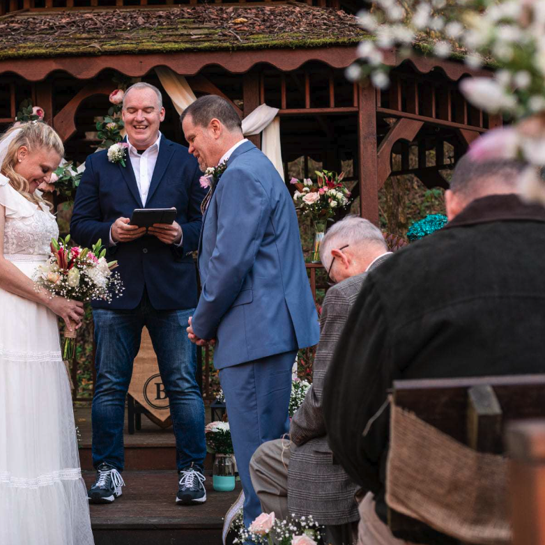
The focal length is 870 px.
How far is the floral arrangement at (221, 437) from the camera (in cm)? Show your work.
Edge pixels: (219, 421), (219, 453)
True size ≈ 22.2 cm
Size in the image = 453 - 421 = 32 px
Depth = focal length × true size / size in the image = 870 × 22.2 / 32 = 603.6 cm
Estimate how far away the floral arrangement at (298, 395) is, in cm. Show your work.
Edge pixels: (306, 380), (289, 416)
True size ≈ 28.3 cm
Size in the image = √((306 - 289)² + (416 - 380)²) = 40 px
Depth = focal length × true size / size in the image = 870 × 28.3 / 40 = 615.5 cm
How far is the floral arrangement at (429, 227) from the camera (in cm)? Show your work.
Edge pixels: (406, 236), (446, 216)
True size ≈ 43.4 cm
Size in the image = √((446 - 406)² + (236 - 216)²) = 45 px
Depth = focal length × true size / size in the image = 870 × 43.4 / 45 = 839.1 cm
